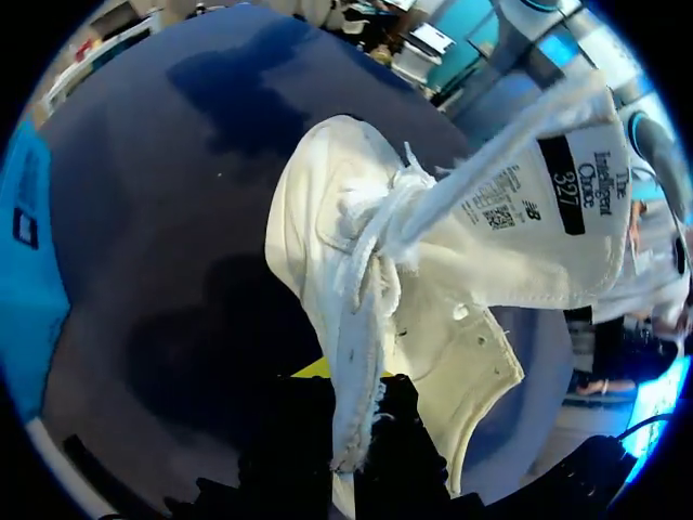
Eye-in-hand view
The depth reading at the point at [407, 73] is 130 centimeters.
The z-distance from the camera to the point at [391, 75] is 33 centimeters.
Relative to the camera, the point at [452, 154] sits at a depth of 32 centimeters.
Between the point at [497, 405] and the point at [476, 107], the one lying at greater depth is the point at [476, 107].
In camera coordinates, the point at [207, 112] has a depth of 21 centimeters.
